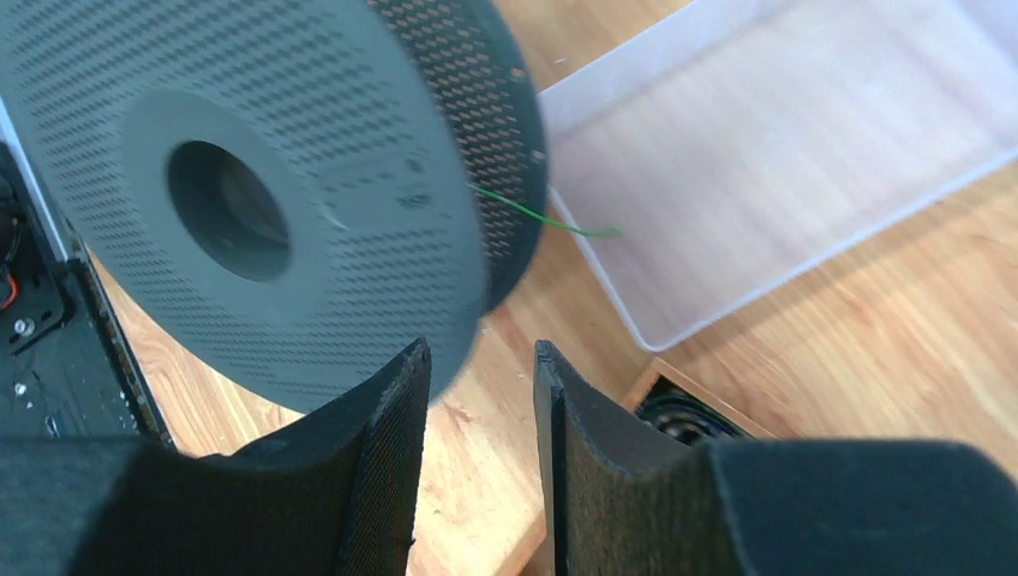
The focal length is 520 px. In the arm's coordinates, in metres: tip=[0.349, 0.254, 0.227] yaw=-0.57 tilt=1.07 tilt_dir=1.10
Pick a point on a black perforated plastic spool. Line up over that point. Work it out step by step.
Black perforated plastic spool: at (454, 35)
Going straight down, the gripper lands at: (548, 373)
Offset right in the picture ≈ -0.012 m
Offset up in the picture ≈ 0.110 m
Picture right, in the arm's axes = (cos(yaw), sin(yaw)) = (cos(-0.57), sin(-0.57)) = (0.842, -0.540)
Picture up, in the arm's axes = (-sin(yaw), cos(yaw)) = (0.540, 0.842)
Move = offset right · picture right + offset up · picture up = -0.012 · (0.842, -0.540) + 0.110 · (0.540, 0.842) = (0.049, 0.099) m
New position = tip + move = (0.349, 0.254) + (0.049, 0.099) = (0.398, 0.353) m
Distance to move = √(0.049² + 0.099²) = 0.110 m
Lined up before moving (within 0.02 m)? 0.110 ≥ 0.02, so no
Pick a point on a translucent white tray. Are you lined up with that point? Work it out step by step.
Translucent white tray: at (783, 119)
Going straight down, the gripper lands at: (548, 373)
Offset right in the picture ≈ 0.161 m
Offset up in the picture ≈ 0.167 m
Picture right, in the arm's axes = (cos(yaw), sin(yaw)) = (cos(-0.57), sin(-0.57)) = (0.842, -0.540)
Picture up, in the arm's axes = (-sin(yaw), cos(yaw)) = (0.540, 0.842)
Move = offset right · picture right + offset up · picture up = 0.161 · (0.842, -0.540) + 0.167 · (0.540, 0.842) = (0.226, 0.054) m
New position = tip + move = (0.349, 0.254) + (0.226, 0.054) = (0.575, 0.308) m
Distance to move = √(0.226² + 0.054²) = 0.232 m
Lined up (within 0.02 m)? 0.232 ≥ 0.02, so no
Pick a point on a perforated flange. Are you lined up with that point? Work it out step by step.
Perforated flange: at (181, 101)
Going straight down, the gripper lands at: (548, 373)
Offset right in the picture ≈ -0.090 m
Offset up in the picture ≈ 0.075 m
Picture right, in the arm's axes = (cos(yaw), sin(yaw)) = (cos(-0.57), sin(-0.57)) = (0.842, -0.540)
Picture up, in the arm's axes = (-sin(yaw), cos(yaw)) = (0.540, 0.842)
Move = offset right · picture right + offset up · picture up = -0.090 · (0.842, -0.540) + 0.075 · (0.540, 0.842) = (-0.035, 0.112) m
New position = tip + move = (0.349, 0.254) + (-0.035, 0.112) = (0.314, 0.366) m
Distance to move = √((-0.035)² + 0.112²) = 0.117 m
Lined up (within 0.02 m)? 0.117 ≥ 0.02, so no
